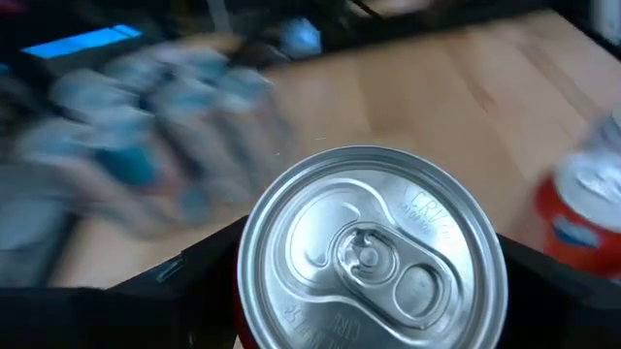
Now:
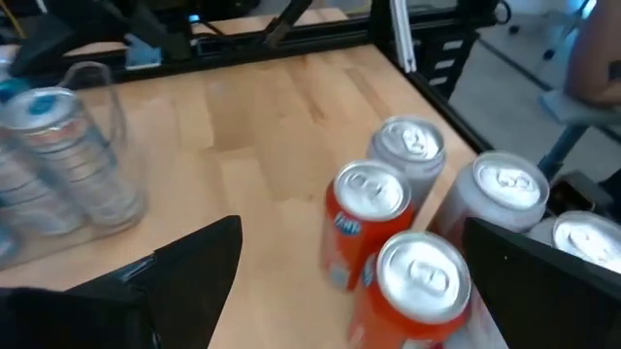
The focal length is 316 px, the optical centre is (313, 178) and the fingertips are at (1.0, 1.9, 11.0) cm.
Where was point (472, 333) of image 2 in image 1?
out of view
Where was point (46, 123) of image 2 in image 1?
[240, 102]
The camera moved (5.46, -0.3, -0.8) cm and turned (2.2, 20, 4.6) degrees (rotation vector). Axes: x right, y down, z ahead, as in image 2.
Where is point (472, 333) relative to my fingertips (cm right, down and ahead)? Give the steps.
In image 1: out of view, so can't triangulate
Depth by eye ≈ 18.1 cm
Right of the camera ≈ 9.2 cm
Down from the camera ≈ 9.1 cm
From the fingertips = (right, down, depth) − fingertips = (9.2, 9.1, 18.1) − (1.0, 1.9, 11.0) = (8.2, 7.2, 7.1) cm
If I closed now, would that point be between the fingertips? no
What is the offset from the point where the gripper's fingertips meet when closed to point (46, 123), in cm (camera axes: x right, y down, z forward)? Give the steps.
In image 1: (240, 102)
Lens distortion: too large to triangulate
Depth by eye ≈ 23.0 cm
Right of the camera ≈ -19.8 cm
Down from the camera ≈ -4.1 cm
From the fingertips = (right, down, depth) − fingertips = (-19.8, -4.1, 23.0) − (1.0, 1.9, 11.0) = (-20.8, -6.0, 12.0) cm
If I closed now, would that point be between the fingertips? no
